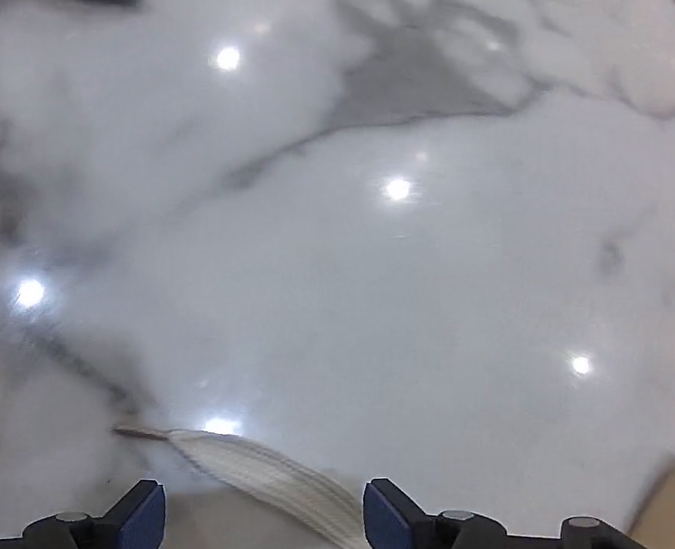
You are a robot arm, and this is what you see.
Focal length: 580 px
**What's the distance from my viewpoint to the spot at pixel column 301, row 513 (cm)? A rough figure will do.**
18

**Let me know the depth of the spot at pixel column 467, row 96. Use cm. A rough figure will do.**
24

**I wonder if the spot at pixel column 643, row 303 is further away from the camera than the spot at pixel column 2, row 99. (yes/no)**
Yes.

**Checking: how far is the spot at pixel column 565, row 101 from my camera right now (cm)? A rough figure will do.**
27

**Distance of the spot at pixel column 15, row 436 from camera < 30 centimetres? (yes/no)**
Yes.

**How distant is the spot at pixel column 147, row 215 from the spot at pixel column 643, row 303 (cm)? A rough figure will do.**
23

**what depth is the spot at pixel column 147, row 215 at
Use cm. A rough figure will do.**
18

